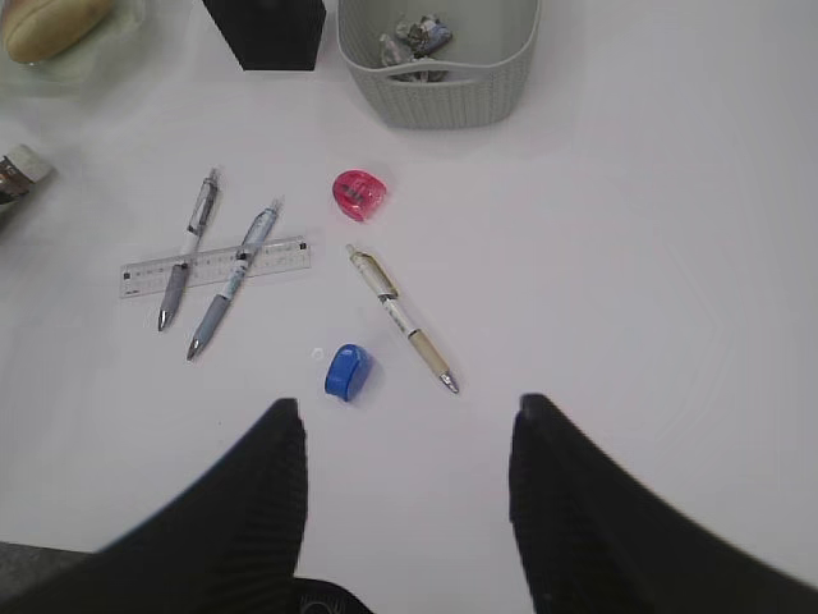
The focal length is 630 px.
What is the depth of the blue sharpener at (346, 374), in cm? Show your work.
Actual size: about 3.7 cm
Edge pixels: (338, 395), (359, 347)
Size in the image = sqrt((359 - 338)^2 + (395 - 347)^2) = 52 px
Depth = focal length * actual size / size in the image = 630 * 3.7 / 52 = 44.8 cm
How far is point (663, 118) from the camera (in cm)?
51.0
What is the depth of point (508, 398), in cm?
45.0
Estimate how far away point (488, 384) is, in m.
0.456
